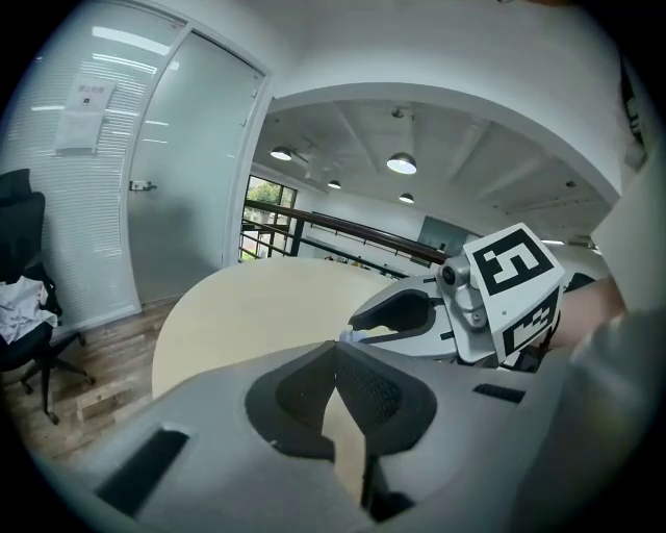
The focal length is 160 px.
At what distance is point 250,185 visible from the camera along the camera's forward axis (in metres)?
4.762

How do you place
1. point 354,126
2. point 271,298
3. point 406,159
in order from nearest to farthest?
point 271,298, point 406,159, point 354,126

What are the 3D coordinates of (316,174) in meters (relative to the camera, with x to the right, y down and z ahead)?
(-0.496, -2.646, 4.135)

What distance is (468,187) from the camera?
14.519ft

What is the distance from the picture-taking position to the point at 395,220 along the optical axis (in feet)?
20.256

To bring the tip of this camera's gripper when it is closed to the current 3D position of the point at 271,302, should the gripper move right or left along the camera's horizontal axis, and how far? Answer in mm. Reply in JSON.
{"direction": "left", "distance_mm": 195}

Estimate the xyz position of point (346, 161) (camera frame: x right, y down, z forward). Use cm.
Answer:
(43.9, -386.2, 518.3)

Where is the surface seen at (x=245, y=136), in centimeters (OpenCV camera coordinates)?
(-84.7, -123.3, 112.6)

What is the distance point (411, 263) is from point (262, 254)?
625.9cm

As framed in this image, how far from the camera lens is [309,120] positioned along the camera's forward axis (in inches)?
121.75

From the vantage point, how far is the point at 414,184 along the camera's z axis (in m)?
5.392

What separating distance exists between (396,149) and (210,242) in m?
5.033

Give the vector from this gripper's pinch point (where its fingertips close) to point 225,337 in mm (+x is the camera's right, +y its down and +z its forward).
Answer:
(-239, 99, 168)

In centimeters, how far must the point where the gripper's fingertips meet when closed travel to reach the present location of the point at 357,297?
53.2

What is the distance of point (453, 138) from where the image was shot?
2.575m

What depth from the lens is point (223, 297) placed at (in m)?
0.384

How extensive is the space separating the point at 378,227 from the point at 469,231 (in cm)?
401.2

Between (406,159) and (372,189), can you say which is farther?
(372,189)

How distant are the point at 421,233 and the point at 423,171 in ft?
8.312

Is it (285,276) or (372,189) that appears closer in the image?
(285,276)

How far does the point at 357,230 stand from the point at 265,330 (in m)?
0.981

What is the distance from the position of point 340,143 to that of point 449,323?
5424mm

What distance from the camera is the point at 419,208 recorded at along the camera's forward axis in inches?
223.33

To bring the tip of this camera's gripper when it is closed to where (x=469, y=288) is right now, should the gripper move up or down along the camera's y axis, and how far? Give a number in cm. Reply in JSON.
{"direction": "up", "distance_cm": 3.0}

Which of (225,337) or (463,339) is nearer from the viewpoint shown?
(463,339)

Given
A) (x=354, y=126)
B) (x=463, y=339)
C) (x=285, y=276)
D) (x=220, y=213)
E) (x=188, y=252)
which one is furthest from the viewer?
(x=354, y=126)

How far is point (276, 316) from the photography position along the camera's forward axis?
395 millimetres
